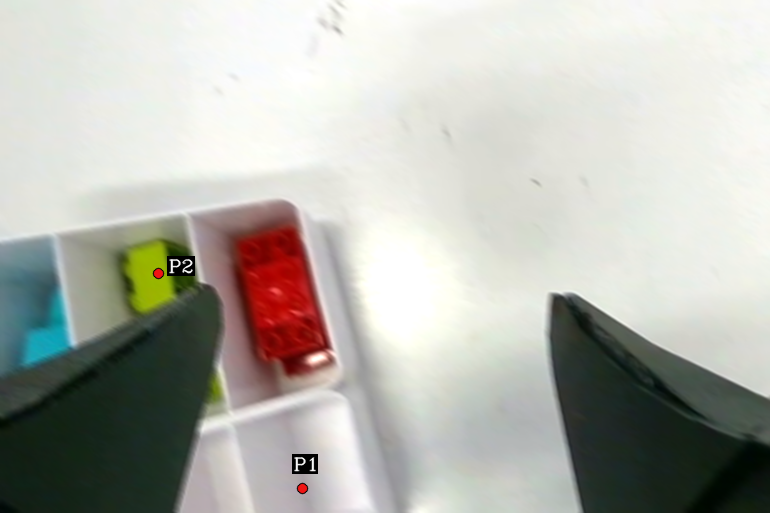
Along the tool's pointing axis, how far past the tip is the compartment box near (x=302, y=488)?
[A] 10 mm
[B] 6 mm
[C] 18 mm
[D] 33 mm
D
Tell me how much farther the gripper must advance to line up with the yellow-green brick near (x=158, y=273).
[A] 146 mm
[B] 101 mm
B
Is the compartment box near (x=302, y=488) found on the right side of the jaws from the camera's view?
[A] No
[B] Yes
A
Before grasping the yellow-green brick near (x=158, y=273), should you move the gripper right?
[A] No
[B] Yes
A
